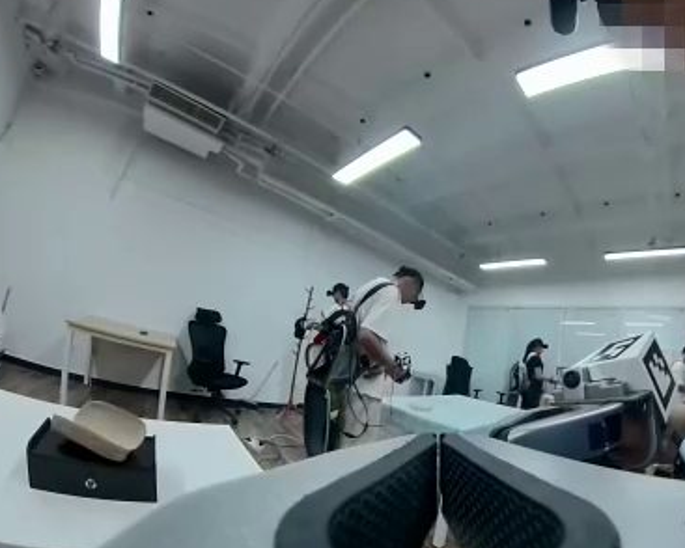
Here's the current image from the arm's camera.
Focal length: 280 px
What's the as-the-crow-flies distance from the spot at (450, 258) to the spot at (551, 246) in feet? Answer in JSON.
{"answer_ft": 6.8}
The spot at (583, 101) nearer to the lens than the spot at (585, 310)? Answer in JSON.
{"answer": true}
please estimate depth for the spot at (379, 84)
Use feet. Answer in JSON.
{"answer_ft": 8.7}
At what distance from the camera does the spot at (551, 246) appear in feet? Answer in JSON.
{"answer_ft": 14.6}
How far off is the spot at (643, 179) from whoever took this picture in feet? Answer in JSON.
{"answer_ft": 7.1}
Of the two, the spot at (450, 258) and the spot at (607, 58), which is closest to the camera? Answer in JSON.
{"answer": "spot at (607, 58)"}
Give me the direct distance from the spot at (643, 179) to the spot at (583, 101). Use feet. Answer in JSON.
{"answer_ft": 5.1}
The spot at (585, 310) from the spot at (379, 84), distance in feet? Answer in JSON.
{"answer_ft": 15.4}
